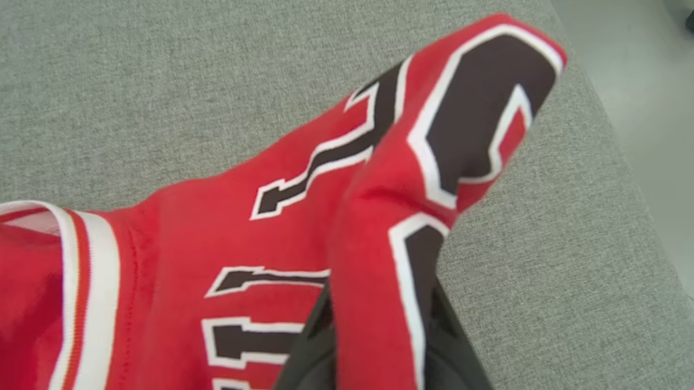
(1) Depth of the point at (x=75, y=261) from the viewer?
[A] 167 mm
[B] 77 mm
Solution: [A]
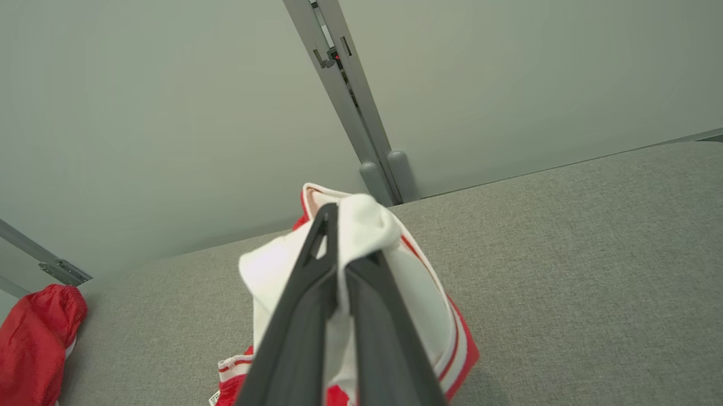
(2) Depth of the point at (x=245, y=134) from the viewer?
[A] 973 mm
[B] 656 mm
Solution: [B]
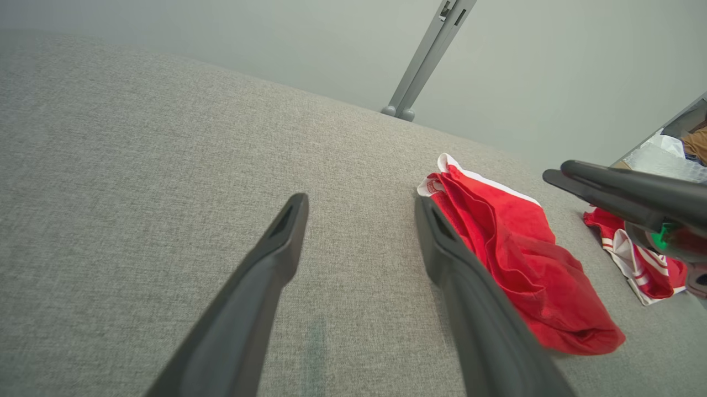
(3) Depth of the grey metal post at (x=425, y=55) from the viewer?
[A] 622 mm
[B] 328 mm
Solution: [A]
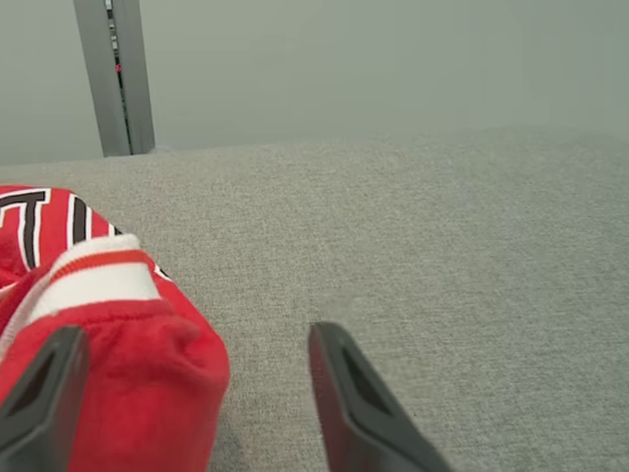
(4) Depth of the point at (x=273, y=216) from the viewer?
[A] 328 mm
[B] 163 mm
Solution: [A]
